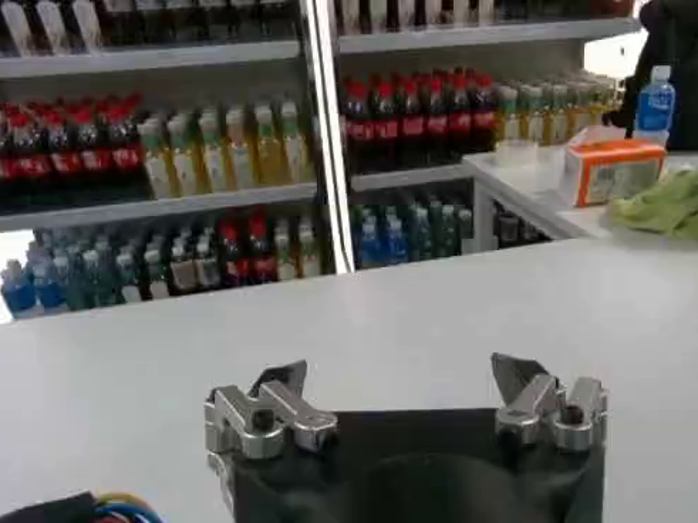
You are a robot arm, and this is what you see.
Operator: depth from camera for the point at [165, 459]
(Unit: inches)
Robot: Depth: 13.9 in.
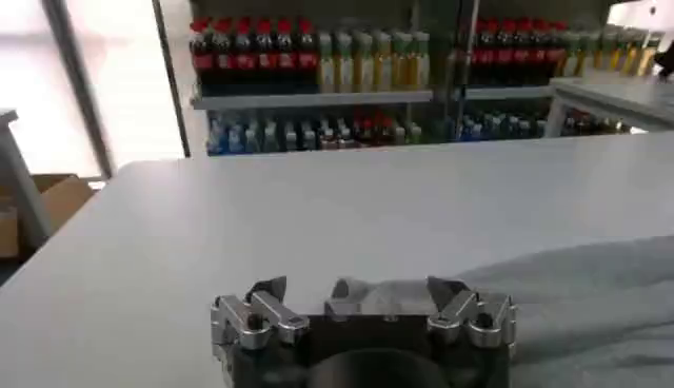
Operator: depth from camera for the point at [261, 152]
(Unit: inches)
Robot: Depth: 52.9 in.
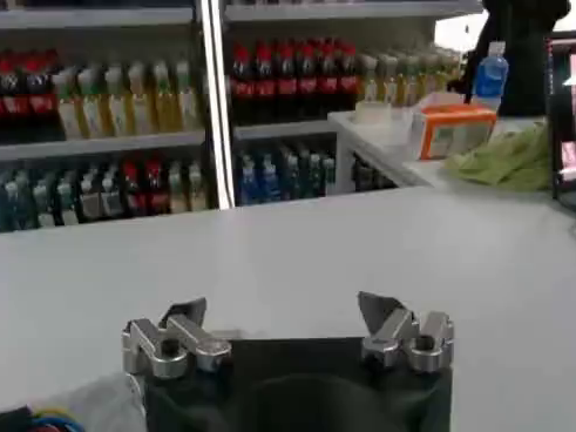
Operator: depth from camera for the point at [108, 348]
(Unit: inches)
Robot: Depth: 13.4 in.
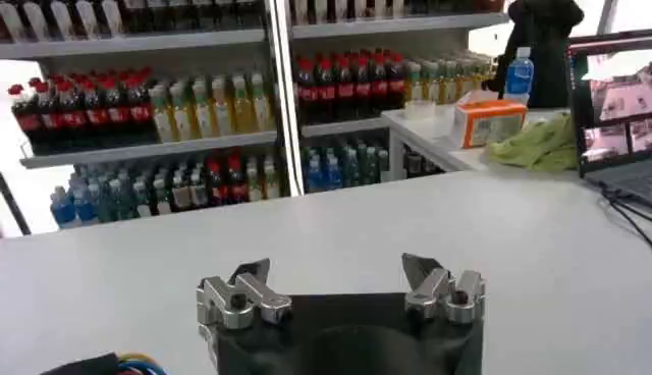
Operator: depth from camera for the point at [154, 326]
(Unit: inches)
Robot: Depth: 14.7 in.
